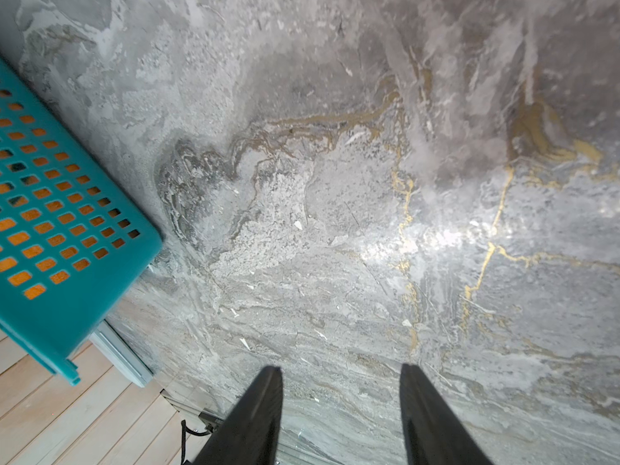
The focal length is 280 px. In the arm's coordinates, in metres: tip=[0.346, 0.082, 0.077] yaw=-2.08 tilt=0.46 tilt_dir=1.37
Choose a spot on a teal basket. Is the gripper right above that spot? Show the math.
Teal basket: pixel (57, 243)
Spot straight below the gripper: (405, 255)
Offset right in the image ≈ -0.233 m
Offset up in the image ≈ -0.029 m (as if seen from straight overhead; perspective puts the point's pixel above the landing spot)
Image right, in the arm's axes = (cos(yaw), sin(yaw)) = (cos(-2.08), sin(-2.08)) = (-0.487, -0.873)
Image up, in the arm's axes = (-sin(yaw), cos(yaw)) = (0.873, -0.487)
Move = offset right × image right + offset up × image up = -0.233 × (-0.487, -0.873) + (-0.029) × (0.873, -0.487) = (0.088, 0.218) m
Target = tip + move = (0.346, 0.082) + (0.088, 0.218) = (0.434, 0.300) m
Distance to move = √(0.088² + 0.218²) = 0.235 m
Lined up (within 0.02 m)? 0.235 ≥ 0.02, so no
